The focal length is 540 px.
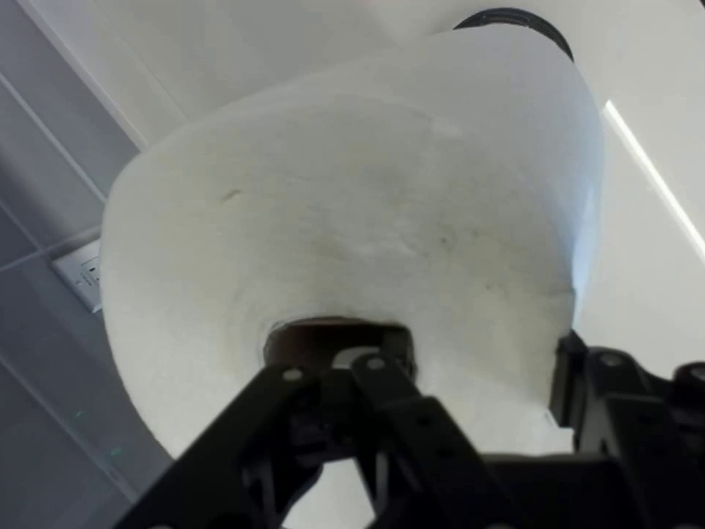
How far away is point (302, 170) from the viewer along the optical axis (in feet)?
0.44

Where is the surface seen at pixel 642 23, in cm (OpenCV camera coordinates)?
(29.4, -24.4, 53.7)

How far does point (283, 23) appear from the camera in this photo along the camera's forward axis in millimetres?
703

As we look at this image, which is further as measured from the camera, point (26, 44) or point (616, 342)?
point (26, 44)

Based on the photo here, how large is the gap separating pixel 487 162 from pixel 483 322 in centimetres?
4.3

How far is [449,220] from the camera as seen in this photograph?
134 mm

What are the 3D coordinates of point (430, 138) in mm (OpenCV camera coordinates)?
(18, -30, 126)

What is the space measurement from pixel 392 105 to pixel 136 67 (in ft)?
2.62

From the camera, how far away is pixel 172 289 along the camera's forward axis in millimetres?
159

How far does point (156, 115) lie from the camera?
2.630 feet

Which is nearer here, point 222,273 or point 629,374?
point 629,374

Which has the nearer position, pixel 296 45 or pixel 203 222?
pixel 203 222

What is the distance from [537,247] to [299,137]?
65 millimetres

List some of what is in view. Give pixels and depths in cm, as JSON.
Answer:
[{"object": "core", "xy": [321, 346], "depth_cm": 14.9}]

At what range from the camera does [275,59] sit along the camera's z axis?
72.8 cm

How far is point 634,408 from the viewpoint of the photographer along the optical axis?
99 millimetres

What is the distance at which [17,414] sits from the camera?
991 mm
